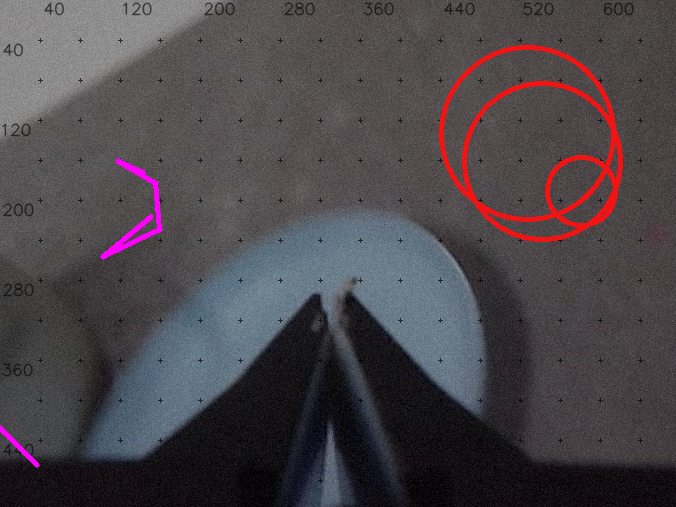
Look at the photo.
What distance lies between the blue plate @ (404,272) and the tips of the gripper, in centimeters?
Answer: Approximately 21.1 cm.
